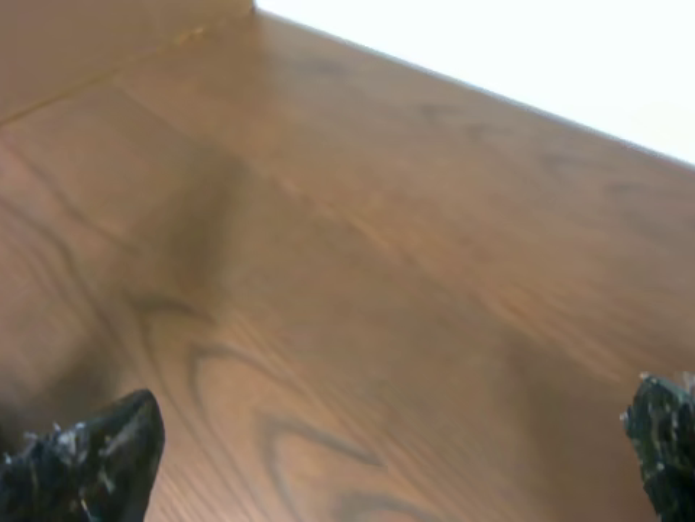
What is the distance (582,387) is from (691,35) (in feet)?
1.332

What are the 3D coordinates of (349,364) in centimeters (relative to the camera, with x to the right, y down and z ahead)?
(0.3, 9.8, 44.6)

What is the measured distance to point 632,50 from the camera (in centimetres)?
53.3

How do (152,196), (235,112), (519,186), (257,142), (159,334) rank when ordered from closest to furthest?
1. (159,334)
2. (519,186)
3. (152,196)
4. (257,142)
5. (235,112)

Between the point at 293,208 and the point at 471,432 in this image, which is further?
the point at 293,208

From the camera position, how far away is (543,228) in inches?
20.88

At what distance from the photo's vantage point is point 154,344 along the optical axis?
48.3 cm

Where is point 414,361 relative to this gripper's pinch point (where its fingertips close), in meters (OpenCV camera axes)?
(0.057, 0.061, 0.346)

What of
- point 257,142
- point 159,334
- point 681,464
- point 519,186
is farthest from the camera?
point 257,142

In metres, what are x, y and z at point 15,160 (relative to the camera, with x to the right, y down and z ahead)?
(-0.476, -0.145, 0.709)

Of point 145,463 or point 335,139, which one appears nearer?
point 145,463

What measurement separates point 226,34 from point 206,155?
0.381 metres

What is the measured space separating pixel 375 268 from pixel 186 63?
0.591 m

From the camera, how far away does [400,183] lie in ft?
1.969

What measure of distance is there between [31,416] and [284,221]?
31.2 cm

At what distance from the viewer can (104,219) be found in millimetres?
608

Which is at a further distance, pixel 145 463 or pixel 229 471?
pixel 229 471

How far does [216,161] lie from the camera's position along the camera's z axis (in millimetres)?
663

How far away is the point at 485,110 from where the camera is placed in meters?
0.688

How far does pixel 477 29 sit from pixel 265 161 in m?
0.358

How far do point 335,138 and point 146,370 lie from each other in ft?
1.281

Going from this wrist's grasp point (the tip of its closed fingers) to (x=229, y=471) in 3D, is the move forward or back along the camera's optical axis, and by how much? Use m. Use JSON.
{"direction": "forward", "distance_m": 0.300}

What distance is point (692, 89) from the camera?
513 mm

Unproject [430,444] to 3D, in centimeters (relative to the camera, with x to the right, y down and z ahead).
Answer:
(7.0, 15.4, 39.0)

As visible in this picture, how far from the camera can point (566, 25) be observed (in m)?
0.570

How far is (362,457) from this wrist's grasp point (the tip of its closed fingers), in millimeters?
322

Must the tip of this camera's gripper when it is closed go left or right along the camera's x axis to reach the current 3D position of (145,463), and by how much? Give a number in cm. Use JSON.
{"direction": "left", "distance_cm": 4.6}
